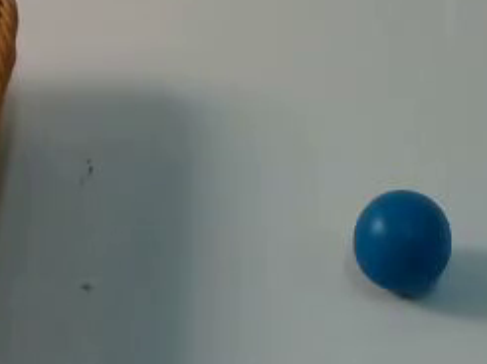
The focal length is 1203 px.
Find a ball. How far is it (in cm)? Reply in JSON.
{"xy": [403, 242], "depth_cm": 50.3}
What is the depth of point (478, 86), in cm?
63.5
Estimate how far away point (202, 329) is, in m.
0.520
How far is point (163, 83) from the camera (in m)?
0.631
